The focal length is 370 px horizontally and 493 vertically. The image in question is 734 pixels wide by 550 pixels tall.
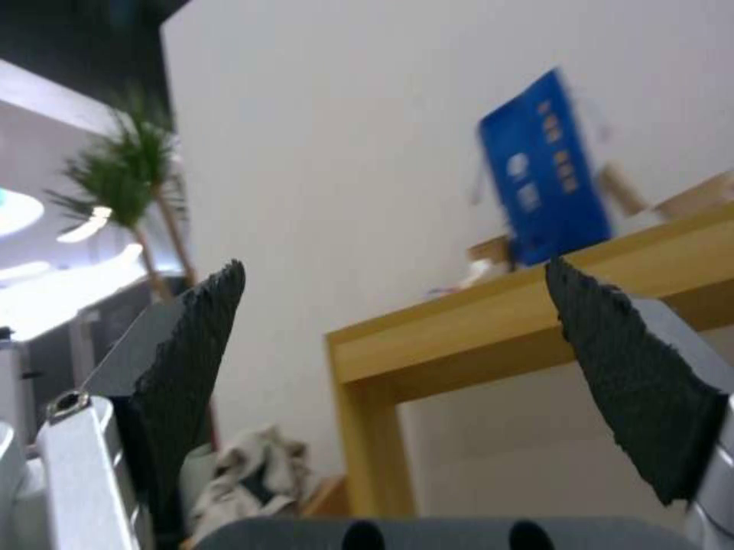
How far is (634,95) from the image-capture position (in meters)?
1.094

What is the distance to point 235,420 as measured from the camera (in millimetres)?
1637

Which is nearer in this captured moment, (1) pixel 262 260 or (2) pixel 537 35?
(2) pixel 537 35

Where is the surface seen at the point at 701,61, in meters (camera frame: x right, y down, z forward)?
(0.920, -0.437, 1.033)

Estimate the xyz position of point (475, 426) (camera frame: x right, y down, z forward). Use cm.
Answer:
(36.4, 39.2, 126.6)

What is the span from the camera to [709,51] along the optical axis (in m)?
1.028

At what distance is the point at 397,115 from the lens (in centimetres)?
141.5

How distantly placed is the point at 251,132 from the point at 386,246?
0.775 meters

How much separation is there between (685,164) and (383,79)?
97.9 centimetres

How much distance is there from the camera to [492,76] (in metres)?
1.277

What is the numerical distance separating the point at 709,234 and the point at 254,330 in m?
1.503

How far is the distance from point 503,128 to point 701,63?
64.0 cm

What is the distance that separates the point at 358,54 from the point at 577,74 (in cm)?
79.0

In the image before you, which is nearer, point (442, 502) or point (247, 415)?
point (442, 502)

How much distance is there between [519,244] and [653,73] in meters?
0.629

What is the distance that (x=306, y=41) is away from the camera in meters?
1.591

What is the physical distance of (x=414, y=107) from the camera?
138.8 cm

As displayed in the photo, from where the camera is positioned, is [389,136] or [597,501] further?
[389,136]

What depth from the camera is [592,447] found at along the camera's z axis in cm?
113.6

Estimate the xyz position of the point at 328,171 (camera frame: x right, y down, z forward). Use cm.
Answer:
(-16.1, -31.1, 152.5)

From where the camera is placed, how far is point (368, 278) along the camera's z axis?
1437mm
